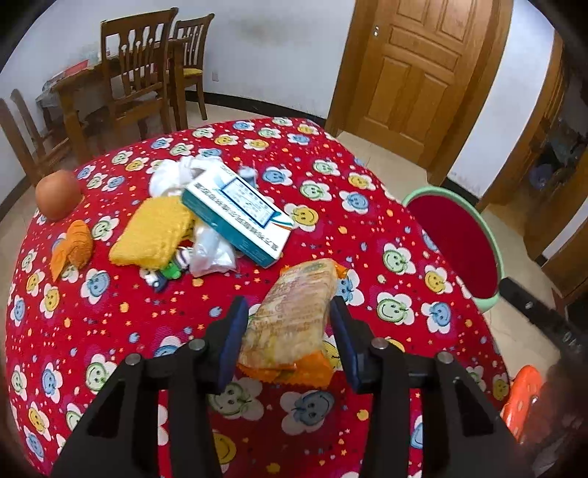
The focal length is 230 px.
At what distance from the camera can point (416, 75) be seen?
1077 millimetres

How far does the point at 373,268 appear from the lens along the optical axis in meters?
0.20

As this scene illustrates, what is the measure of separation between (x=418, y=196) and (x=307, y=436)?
0.39m

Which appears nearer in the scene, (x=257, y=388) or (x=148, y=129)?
(x=257, y=388)

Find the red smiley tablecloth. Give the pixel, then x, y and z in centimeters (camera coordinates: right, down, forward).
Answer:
[368, 228], at (8.1, -1.6, 23.1)

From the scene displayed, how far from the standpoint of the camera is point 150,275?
0.513ft

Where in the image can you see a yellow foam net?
(154, 232)

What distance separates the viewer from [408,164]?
154.2 centimetres

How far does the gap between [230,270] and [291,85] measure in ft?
5.66

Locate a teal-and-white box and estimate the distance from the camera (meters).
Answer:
(239,217), 0.166 meters

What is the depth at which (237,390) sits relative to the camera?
0.12m

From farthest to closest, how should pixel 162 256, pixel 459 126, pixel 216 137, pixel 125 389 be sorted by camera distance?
pixel 459 126 > pixel 216 137 > pixel 162 256 > pixel 125 389

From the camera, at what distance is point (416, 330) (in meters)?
0.17

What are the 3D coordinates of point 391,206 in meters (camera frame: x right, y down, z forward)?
(0.124, -0.045, 0.260)

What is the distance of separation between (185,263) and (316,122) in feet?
5.60

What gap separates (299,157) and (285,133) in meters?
0.08

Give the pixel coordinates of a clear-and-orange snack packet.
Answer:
(294, 313)

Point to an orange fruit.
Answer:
(57, 193)

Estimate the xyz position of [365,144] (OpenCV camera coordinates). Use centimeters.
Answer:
(58.0, -77.7, 159.8)

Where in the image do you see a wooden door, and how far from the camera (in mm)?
(415,74), 1073 mm

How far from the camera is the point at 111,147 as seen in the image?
1.21 metres

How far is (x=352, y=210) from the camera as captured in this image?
0.25 meters

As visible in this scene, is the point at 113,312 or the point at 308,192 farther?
the point at 308,192
